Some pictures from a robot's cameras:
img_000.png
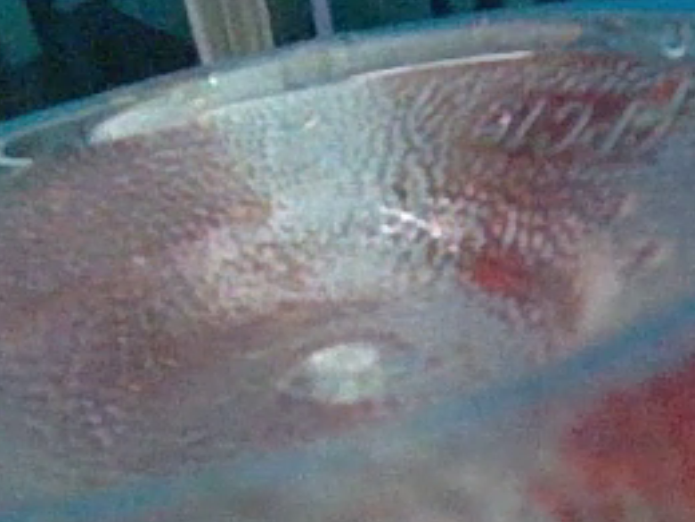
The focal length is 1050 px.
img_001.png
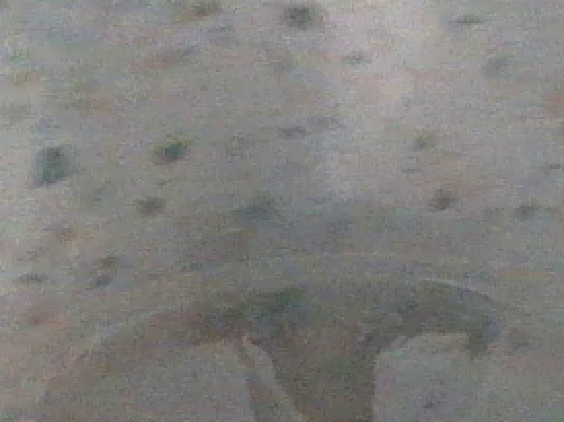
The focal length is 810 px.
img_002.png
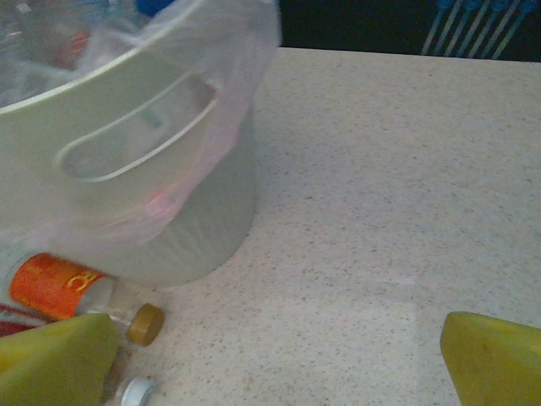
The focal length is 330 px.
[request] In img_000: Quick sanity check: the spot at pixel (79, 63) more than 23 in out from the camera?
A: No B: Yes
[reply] B
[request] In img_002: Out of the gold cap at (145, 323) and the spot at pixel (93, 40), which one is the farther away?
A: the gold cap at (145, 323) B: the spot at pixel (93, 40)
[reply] A
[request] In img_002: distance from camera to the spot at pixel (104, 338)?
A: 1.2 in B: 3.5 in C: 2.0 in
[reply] B
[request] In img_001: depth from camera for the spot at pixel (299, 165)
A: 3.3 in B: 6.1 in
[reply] A
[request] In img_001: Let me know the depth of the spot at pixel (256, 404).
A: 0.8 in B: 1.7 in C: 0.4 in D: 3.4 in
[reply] D
